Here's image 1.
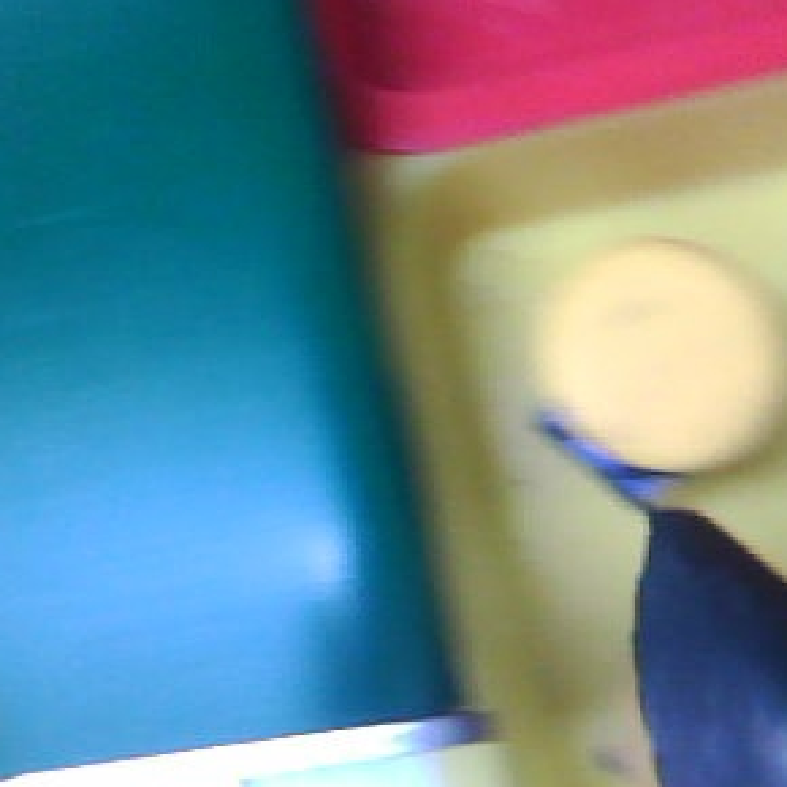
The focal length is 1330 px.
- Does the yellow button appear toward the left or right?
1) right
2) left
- 1
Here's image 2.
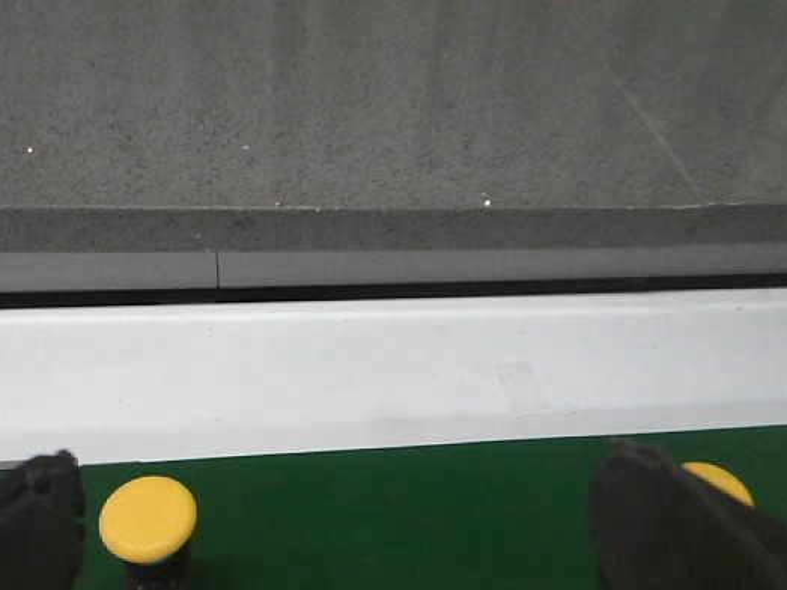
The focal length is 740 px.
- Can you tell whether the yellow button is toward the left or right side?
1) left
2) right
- 1
